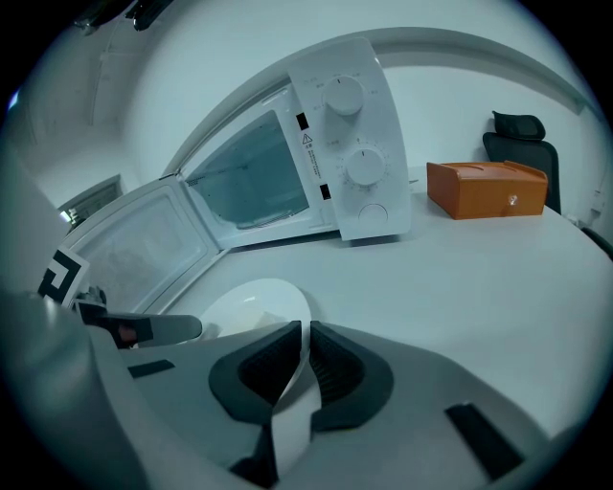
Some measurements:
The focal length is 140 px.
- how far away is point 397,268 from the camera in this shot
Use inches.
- 6.1 inches
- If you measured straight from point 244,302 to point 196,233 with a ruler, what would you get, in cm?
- 27.1 centimeters
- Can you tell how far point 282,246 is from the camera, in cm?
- 30.4 centimeters
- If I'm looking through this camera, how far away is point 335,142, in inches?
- 5.4 inches
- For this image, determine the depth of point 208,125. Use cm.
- 18.1 centimeters
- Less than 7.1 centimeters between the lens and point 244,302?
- No
